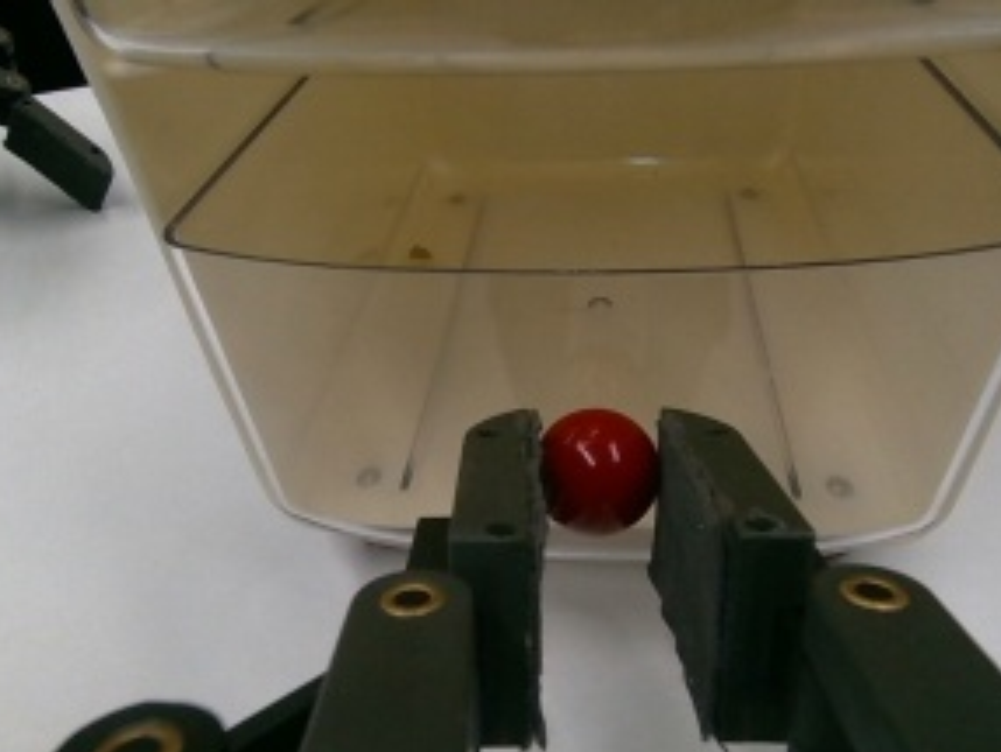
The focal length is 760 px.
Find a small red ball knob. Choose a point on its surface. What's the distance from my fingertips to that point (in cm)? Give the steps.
Where the fingertips would meet: at (590, 463), depth ≈ 11.2 cm
Small red ball knob: at (596, 445), depth ≈ 10.2 cm
Ahead = object depth - fingertip depth = 10.2 - 11.2 = -1.0 cm
Right of the fingertips ≈ 0.0 cm
Down from the fingertips ≈ -0.3 cm
Distance = sqrt(ahead^2 + right^2 + down^2) = sqrt((-1.0)^2 + 0.0^2 + (-0.3)^2) = 1.0 cm
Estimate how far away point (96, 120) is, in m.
0.38
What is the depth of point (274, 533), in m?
0.18
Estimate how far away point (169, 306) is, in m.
0.25
